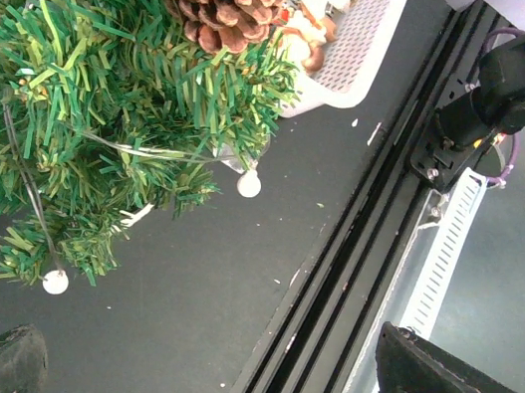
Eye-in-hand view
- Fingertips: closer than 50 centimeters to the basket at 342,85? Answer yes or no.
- yes
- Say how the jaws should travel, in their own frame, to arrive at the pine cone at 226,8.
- right 0.3 centimeters, up 7.7 centimeters, forward 7.1 centimeters
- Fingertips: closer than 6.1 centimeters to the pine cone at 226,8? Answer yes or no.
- no
